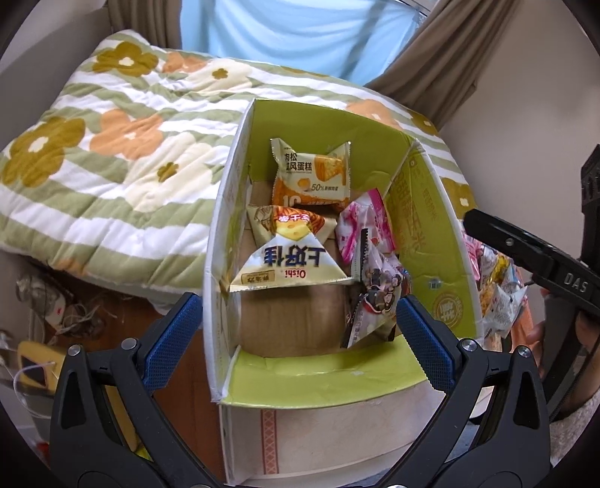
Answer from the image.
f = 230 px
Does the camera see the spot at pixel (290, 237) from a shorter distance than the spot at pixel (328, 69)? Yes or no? yes
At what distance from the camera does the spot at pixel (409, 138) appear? 0.315 metres
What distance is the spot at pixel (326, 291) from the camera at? 0.291 metres
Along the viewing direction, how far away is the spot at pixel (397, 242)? 0.343 metres
